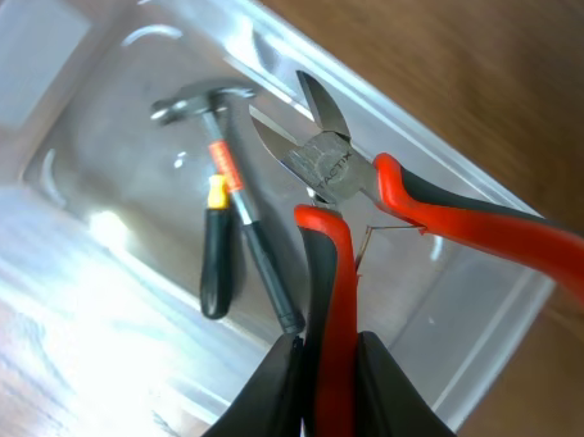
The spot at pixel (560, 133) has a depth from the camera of 30.5 centimeters.
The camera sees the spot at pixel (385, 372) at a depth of 7.1 centimeters.
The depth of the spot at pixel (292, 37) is 20.5 centimeters.
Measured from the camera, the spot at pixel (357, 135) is 29.7 centimeters away.
